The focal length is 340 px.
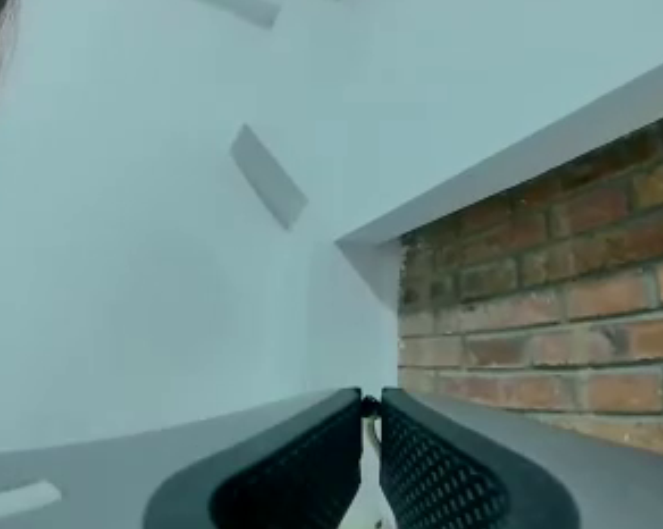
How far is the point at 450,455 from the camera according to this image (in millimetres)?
76

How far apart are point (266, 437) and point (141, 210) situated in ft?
2.23

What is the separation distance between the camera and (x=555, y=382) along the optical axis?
1.255 feet

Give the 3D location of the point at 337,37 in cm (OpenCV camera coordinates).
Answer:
(0.1, -62.5, 82.8)

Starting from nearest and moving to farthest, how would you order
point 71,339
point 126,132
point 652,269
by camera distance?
point 652,269, point 71,339, point 126,132

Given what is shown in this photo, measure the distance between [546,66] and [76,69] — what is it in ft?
2.94

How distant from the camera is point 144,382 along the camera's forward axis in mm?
589

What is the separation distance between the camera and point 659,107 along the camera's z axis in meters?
0.24

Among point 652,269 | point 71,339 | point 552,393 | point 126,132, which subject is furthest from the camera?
point 126,132

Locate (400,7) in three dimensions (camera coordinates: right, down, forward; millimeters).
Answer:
(132, -533, 585)

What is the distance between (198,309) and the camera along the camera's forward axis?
65.2cm

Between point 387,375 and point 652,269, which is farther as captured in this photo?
point 387,375

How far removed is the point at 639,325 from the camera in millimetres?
297

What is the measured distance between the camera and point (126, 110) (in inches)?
25.70

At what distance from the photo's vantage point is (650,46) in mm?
186

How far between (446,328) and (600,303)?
0.27 m

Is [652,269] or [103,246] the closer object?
[652,269]

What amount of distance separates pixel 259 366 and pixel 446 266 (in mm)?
407

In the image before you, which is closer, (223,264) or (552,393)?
(552,393)

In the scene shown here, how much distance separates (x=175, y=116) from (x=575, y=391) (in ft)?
2.89

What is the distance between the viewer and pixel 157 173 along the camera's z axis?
664mm

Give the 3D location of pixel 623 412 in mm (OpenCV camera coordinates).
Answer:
(322, 180, 296)

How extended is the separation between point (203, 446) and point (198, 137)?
2.495 feet
